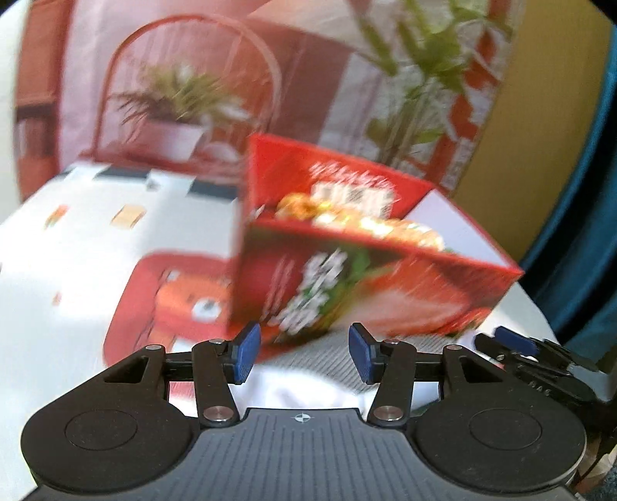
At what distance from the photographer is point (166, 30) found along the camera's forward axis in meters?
0.385

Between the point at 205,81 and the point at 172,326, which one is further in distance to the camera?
the point at 205,81

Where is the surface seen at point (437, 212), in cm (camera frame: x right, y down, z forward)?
(19.7, -7.0, 39.4)

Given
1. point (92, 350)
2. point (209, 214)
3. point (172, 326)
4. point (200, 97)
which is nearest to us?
point (92, 350)

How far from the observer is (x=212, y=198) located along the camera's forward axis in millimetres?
433

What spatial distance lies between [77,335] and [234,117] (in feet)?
1.644

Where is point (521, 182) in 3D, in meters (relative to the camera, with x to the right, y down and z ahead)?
(0.563, -0.204, 0.578)

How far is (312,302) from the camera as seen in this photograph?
0.222 meters

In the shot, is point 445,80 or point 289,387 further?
point 445,80

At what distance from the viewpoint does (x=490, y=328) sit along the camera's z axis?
372 millimetres

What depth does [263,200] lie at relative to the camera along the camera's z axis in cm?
39.2

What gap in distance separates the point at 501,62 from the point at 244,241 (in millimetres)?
759

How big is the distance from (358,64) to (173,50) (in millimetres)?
376

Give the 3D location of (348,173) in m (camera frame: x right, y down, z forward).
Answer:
(0.060, -0.120, 0.386)

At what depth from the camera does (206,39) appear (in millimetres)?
416

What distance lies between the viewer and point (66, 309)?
19.7cm

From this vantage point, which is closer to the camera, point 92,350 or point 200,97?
point 92,350

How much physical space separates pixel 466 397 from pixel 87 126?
0.757m

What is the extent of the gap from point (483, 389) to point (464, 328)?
0.272 m

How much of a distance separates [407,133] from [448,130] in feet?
0.363

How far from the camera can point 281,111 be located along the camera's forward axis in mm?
537

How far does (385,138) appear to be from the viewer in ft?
1.935

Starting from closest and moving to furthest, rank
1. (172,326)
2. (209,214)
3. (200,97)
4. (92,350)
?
1. (92,350)
2. (172,326)
3. (209,214)
4. (200,97)
